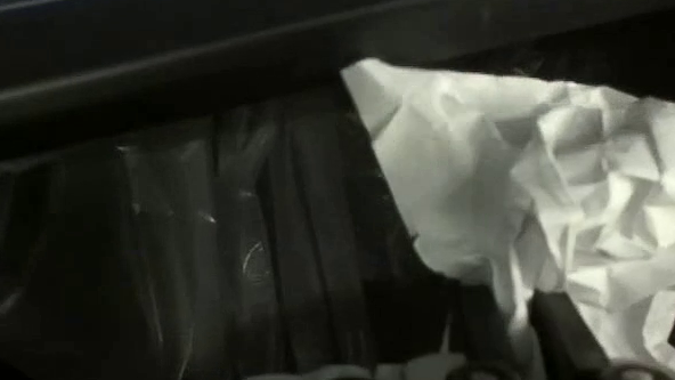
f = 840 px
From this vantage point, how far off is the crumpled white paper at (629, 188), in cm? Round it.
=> 16 cm
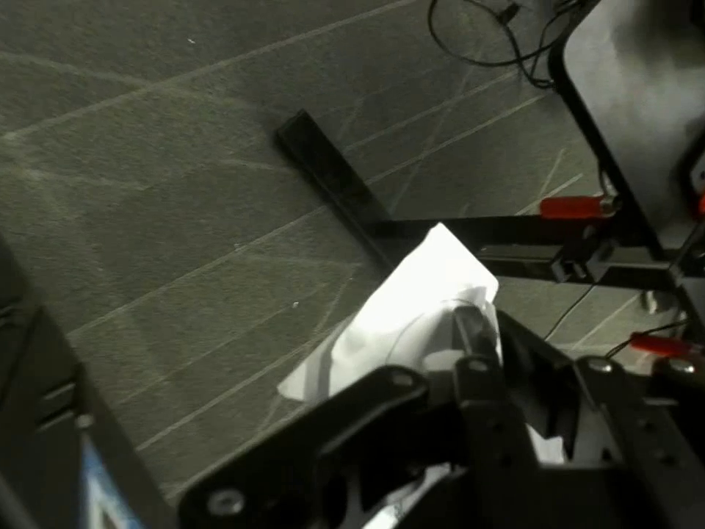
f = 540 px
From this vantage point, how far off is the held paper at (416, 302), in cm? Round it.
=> 17 cm
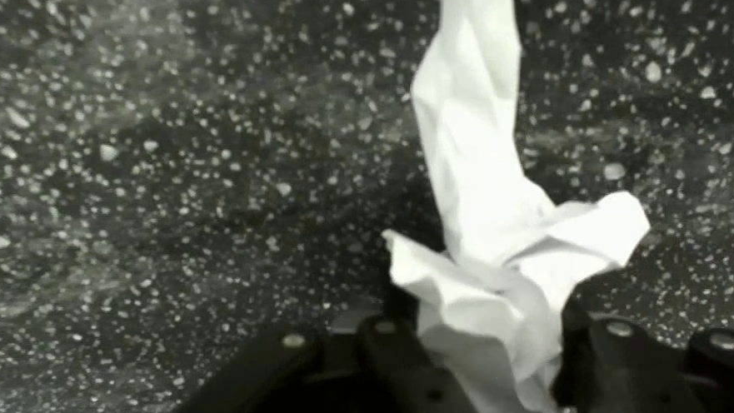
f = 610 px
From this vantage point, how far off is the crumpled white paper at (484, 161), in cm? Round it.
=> 14 cm
